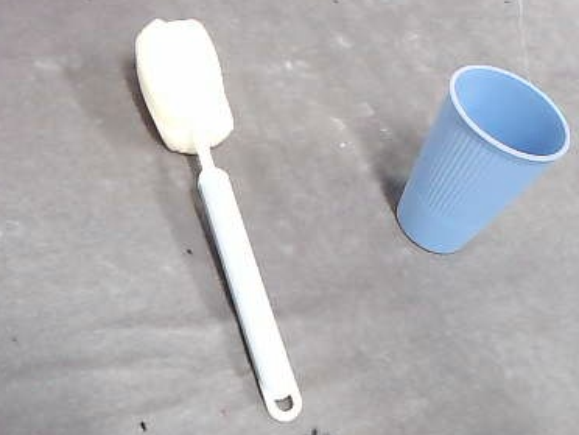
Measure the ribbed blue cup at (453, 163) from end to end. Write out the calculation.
Physical span ≈ 12.5 cm
Endpoints: (397, 215), (536, 88)
Span in pixels = √((536 − 397)² + (215 − 88)²) = 188 px
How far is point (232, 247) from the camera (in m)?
0.415
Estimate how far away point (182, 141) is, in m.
0.461
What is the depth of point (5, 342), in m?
0.354
